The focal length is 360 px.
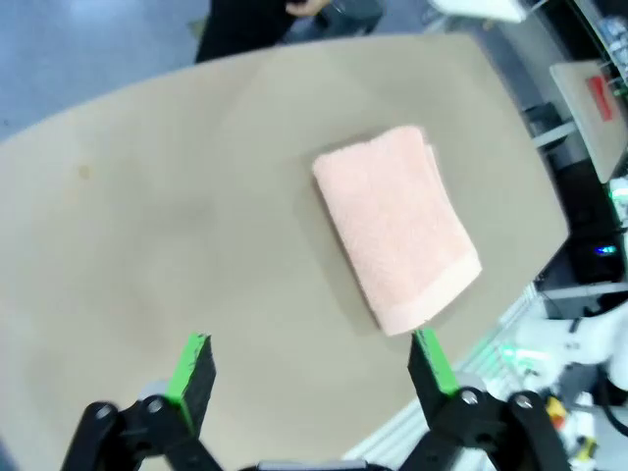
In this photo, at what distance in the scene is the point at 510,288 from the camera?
2.085 feet

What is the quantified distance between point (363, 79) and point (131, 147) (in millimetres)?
402

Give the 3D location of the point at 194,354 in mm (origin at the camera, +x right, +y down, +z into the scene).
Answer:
(-47, 45, 131)

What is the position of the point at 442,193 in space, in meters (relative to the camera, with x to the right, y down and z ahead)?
(0.200, -0.074, 0.526)

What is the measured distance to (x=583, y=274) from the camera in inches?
83.58

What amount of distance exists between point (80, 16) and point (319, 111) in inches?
63.29

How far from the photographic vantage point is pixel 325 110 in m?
0.538

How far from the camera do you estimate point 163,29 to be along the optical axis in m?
1.373

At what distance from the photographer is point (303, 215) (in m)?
0.488

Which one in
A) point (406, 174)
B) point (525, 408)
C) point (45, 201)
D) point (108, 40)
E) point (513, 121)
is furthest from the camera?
point (108, 40)

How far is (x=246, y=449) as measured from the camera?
15.48 inches

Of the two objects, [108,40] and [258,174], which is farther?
[108,40]

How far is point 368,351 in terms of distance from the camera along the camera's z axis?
1.596 ft

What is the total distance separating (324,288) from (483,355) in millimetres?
530

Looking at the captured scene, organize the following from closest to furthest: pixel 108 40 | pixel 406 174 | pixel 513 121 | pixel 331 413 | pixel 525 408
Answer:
pixel 525 408, pixel 331 413, pixel 406 174, pixel 513 121, pixel 108 40

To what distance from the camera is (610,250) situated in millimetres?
1870

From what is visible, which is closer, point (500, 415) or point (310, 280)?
point (500, 415)

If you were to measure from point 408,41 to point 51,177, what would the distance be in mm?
705

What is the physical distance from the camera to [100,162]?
39.2cm

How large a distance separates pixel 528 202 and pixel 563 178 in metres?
1.253

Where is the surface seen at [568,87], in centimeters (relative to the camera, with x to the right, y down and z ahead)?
(117.7, -70.6, 122.9)

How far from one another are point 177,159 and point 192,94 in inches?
4.13

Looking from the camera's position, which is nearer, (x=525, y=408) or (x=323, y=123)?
(x=525, y=408)
